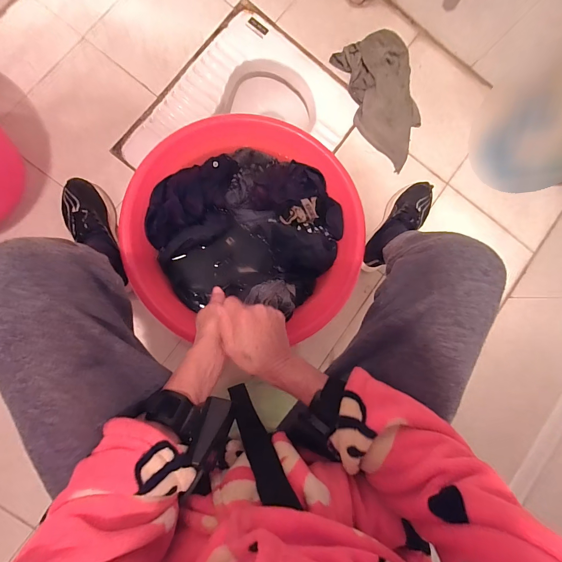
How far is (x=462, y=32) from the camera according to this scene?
2.813ft

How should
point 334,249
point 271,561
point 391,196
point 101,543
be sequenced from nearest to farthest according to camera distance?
point 271,561, point 101,543, point 334,249, point 391,196

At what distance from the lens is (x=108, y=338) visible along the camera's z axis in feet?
1.06

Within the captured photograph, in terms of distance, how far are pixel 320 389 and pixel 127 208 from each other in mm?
493

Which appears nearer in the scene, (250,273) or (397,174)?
(250,273)

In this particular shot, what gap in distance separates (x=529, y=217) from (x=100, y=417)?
109.8 cm

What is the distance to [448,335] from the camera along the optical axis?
0.36 meters

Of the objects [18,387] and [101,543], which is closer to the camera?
[101,543]

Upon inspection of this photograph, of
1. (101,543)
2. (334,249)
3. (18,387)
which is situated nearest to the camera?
(101,543)

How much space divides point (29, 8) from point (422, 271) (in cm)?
104.4

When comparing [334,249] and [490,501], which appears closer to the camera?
[490,501]

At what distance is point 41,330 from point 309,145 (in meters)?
0.59

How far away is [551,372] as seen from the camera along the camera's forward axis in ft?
2.14

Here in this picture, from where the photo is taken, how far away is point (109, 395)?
328 millimetres

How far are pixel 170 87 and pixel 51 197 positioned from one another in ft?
1.27

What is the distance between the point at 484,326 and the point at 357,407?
0.16 m

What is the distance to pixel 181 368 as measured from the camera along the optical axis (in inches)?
15.30

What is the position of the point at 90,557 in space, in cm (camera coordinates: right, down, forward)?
(-14.1, 20.5, 24.2)

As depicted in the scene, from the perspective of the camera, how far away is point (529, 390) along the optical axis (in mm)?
682

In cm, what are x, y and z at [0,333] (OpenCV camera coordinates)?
(-23.2, 4.3, 27.0)

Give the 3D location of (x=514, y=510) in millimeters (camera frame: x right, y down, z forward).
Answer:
(183, 180, 256)

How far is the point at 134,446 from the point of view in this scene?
300mm

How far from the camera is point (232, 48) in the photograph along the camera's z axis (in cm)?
84.0
